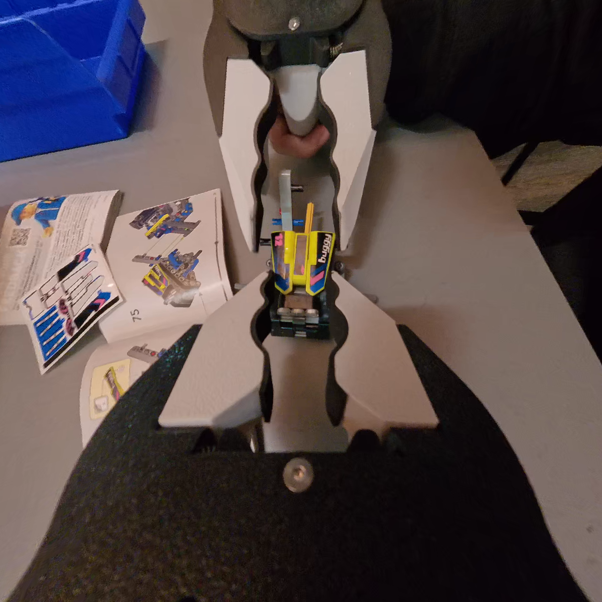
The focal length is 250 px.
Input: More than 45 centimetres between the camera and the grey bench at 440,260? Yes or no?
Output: No.
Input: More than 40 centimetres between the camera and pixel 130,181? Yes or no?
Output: No.
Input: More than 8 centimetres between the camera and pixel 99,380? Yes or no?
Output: Yes.
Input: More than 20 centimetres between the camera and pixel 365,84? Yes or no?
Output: No.
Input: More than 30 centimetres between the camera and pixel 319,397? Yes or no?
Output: No.
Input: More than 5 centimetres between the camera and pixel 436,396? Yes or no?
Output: Yes.
